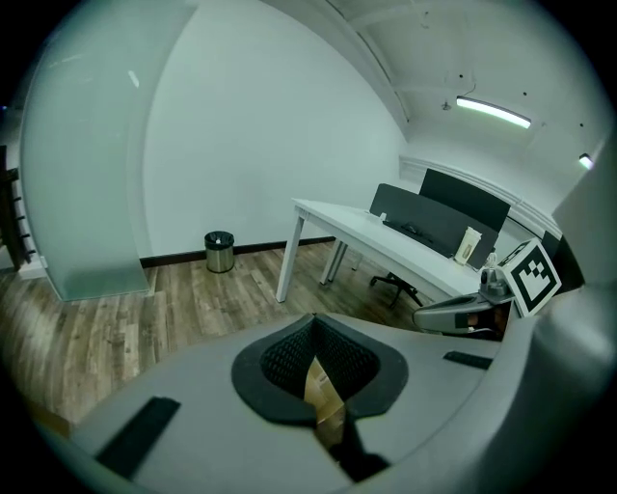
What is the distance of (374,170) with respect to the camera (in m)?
2.230

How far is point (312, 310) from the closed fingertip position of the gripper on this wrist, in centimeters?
105.3

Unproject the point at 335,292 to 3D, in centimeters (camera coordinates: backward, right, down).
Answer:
(-130.9, 24.4, 45.4)

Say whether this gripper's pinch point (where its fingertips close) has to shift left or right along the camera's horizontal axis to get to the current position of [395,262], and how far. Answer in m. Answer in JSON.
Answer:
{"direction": "right", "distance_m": 0.266}

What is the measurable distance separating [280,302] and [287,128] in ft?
4.881

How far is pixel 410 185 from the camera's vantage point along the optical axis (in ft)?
9.380

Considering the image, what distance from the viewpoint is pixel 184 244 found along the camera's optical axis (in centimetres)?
101.9

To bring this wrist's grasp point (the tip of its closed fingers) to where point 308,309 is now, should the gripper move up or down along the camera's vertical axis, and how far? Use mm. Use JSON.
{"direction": "down", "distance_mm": 446}

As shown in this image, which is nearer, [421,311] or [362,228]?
[421,311]

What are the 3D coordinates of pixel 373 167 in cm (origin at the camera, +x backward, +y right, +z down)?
(-217.5, 107.4, -129.6)

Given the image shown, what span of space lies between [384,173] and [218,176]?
2.760 m

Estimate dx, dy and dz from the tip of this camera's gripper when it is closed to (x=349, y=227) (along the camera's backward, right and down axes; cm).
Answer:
(-42.3, 14.1, -11.7)

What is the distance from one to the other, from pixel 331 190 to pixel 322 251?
0.827 metres

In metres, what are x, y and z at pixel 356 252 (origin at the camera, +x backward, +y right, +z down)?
(-2.306, 0.756, 0.132)

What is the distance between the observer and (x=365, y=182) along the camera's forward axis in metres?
2.228

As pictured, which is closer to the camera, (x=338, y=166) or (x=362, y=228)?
(x=362, y=228)

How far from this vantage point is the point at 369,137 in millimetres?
1796

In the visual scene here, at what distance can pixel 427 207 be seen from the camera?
723mm

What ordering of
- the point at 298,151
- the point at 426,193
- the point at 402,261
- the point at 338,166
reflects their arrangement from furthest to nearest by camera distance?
the point at 338,166 → the point at 298,151 → the point at 426,193 → the point at 402,261

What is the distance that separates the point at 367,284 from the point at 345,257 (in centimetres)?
56.4

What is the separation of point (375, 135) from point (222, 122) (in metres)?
2.148

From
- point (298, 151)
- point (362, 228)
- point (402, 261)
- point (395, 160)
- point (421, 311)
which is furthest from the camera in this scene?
point (395, 160)

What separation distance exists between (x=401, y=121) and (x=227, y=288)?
400.3 centimetres

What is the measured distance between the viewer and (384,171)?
244.5 cm

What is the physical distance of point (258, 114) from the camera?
905mm

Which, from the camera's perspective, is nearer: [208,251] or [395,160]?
[208,251]

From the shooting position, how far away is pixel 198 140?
75.1 cm
